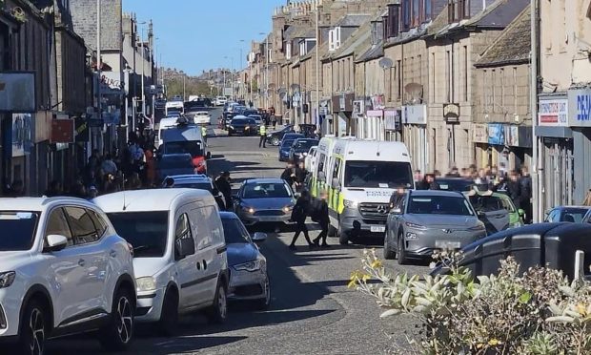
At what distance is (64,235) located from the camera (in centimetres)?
1255

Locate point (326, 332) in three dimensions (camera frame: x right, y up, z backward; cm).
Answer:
(38, -189, -1559)

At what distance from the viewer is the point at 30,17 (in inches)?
1363

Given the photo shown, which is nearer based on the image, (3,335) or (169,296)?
(3,335)

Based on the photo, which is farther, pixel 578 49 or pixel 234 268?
pixel 578 49

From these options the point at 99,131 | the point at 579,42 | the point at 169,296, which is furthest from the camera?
the point at 99,131

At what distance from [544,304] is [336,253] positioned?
73.2 ft

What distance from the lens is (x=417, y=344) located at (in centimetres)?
736

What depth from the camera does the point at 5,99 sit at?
24141 millimetres

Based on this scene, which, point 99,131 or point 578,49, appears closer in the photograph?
point 578,49

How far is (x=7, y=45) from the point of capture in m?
30.1

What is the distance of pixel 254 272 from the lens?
1850 centimetres

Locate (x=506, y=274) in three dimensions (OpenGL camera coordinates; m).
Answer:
(1.20, -0.55, -7.23)

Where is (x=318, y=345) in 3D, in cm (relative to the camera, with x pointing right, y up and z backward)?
(26, -188, -1427)

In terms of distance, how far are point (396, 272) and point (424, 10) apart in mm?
34902

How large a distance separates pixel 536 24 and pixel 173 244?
19615 mm

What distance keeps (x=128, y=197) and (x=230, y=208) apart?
21746mm

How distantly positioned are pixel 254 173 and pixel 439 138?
1162 centimetres

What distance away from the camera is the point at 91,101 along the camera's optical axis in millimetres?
56875

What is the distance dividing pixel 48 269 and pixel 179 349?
2.68m

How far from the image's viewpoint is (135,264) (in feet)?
49.1

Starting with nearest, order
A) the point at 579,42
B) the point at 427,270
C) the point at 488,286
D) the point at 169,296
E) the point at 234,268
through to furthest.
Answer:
the point at 488,286, the point at 169,296, the point at 234,268, the point at 427,270, the point at 579,42

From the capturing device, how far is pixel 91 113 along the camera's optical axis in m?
51.3
